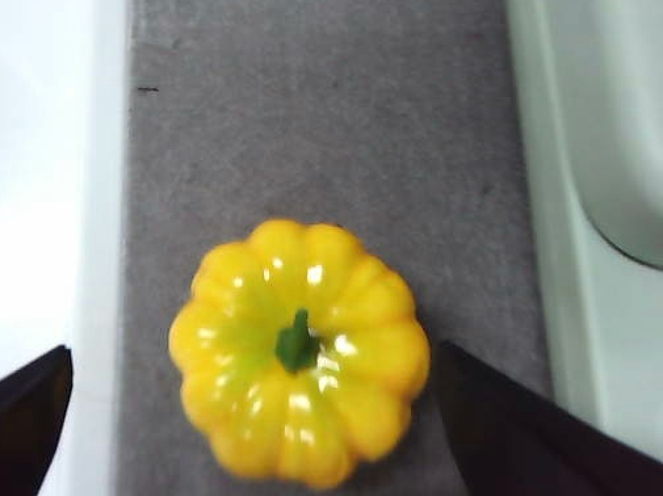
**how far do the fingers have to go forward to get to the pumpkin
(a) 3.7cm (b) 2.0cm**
(a)

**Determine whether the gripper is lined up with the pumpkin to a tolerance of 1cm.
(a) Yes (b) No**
(b)

